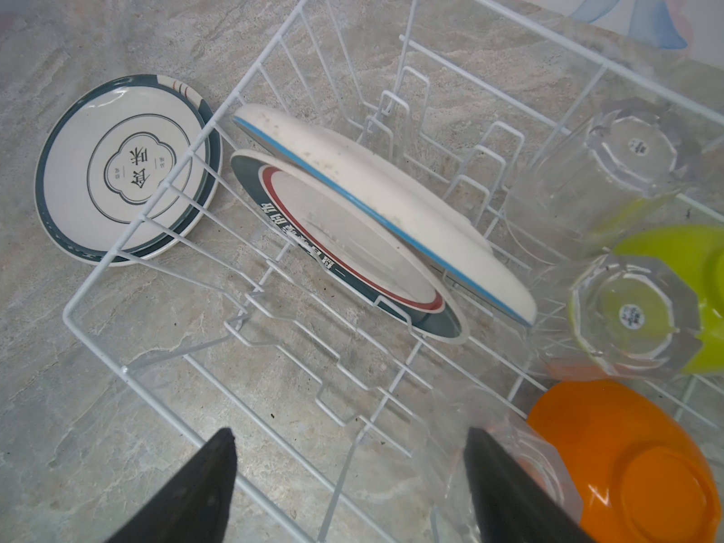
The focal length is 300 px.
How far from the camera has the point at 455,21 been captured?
13.83 inches

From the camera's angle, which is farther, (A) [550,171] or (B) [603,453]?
(A) [550,171]

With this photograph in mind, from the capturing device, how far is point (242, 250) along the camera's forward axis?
30.7cm

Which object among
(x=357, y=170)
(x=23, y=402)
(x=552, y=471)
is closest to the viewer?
(x=357, y=170)

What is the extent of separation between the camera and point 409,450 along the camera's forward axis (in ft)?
0.87

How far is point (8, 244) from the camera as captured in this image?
31.6 cm

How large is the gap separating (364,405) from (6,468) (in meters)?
0.34

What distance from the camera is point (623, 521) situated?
0.603ft

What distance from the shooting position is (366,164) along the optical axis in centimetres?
10.8

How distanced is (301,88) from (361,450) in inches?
13.98

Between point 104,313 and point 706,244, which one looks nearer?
point 706,244

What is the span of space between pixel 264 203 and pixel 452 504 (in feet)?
0.72

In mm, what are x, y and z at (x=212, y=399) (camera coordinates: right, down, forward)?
(-141, 112, 280)

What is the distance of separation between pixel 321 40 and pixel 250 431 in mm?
401

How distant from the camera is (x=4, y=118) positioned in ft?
1.14

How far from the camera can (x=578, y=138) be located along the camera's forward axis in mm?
205

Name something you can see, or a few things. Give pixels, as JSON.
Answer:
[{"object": "dish rack", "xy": [94, 328]}]

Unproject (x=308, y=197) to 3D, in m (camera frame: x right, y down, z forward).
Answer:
(-0.036, -0.046, 0.200)
